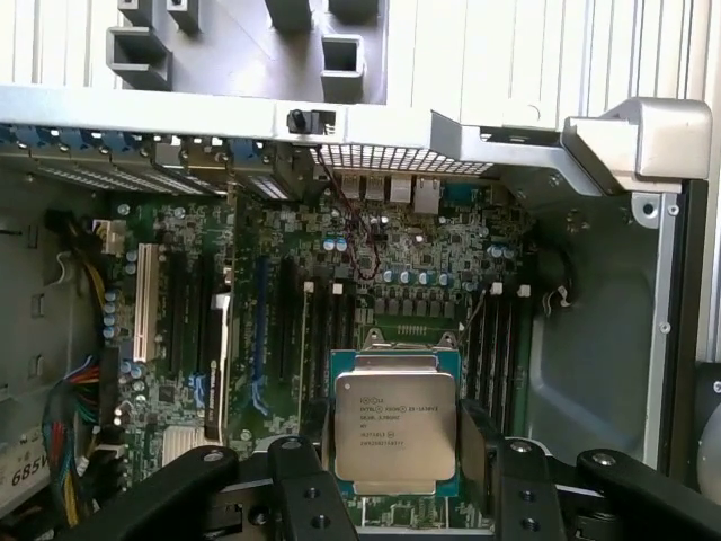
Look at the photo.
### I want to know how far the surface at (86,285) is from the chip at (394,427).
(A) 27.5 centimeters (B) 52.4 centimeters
(A) 27.5 centimeters

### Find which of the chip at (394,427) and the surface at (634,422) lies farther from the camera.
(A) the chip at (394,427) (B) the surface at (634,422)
(B) the surface at (634,422)

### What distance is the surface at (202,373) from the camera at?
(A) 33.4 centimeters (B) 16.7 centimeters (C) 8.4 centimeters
(A) 33.4 centimeters

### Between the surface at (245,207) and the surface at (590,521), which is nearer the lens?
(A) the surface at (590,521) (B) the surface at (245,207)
(A) the surface at (590,521)

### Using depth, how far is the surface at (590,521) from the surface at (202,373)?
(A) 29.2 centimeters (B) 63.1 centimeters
(A) 29.2 centimeters

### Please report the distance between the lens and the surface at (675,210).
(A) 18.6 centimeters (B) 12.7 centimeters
(A) 18.6 centimeters

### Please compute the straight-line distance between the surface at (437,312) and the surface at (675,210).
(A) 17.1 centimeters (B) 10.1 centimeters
(A) 17.1 centimeters

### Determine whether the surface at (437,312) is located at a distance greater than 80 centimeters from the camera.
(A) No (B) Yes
(A) No

